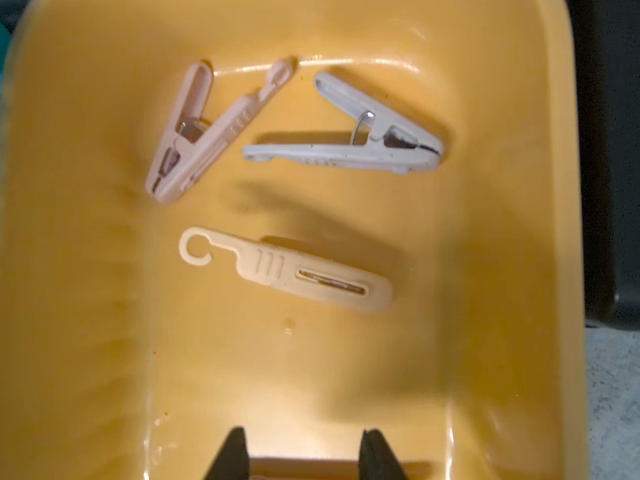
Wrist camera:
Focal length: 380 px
<question>What is the full left/right, up/down, forward/back move of the jaws toward the white clothespin seen at (401, 148)?
(A) right by 3.9cm; up by 4.9cm; forward by 8.9cm (B) right by 3.9cm; down by 4.9cm; forward by 8.9cm (C) left by 3.9cm; down by 4.9cm; forward by 8.9cm (D) left by 3.9cm; up by 4.9cm; forward by 8.9cm</question>
<answer>A</answer>
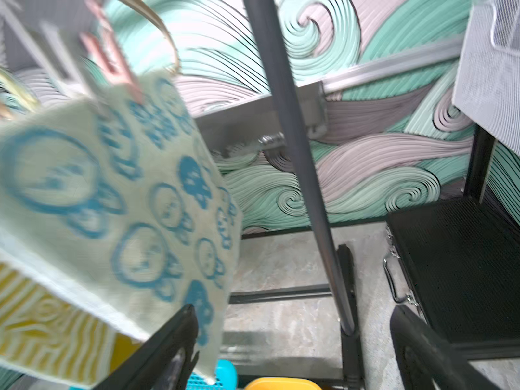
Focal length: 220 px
<question>What is the full left/right, up/down, forward/back move of the jaws toward the pink clothespin?
(A) right by 16.5cm; up by 9.1cm; forward by 16.6cm (B) right by 16.5cm; down by 9.1cm; forward by 16.6cm (C) left by 16.5cm; down by 9.1cm; forward by 16.6cm (D) left by 16.5cm; up by 9.1cm; forward by 16.6cm</question>
<answer>D</answer>
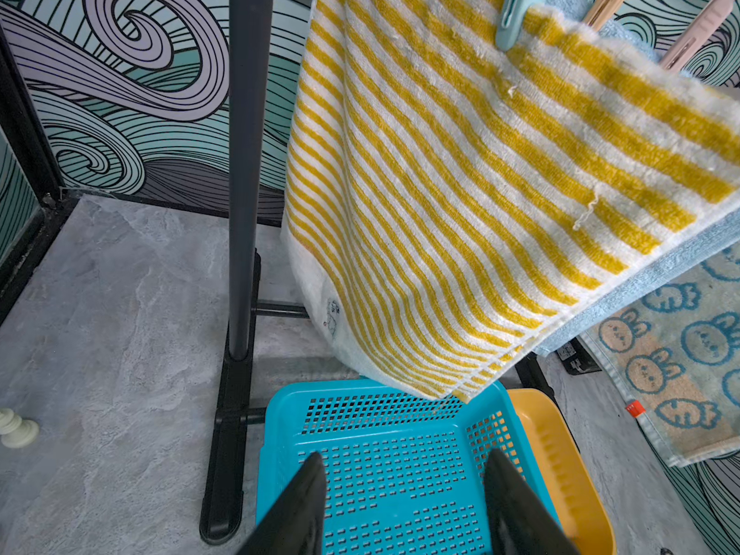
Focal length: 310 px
<question>What is the full left/right, up/down, forward/back move of the jaws toward the towel seen at (496, 180)?
(A) left by 5.6cm; down by 5.4cm; forward by 13.8cm (B) left by 5.6cm; up by 5.4cm; forward by 13.8cm (C) right by 5.6cm; up by 5.4cm; forward by 13.8cm (D) right by 5.6cm; down by 5.4cm; forward by 13.8cm</question>
<answer>C</answer>
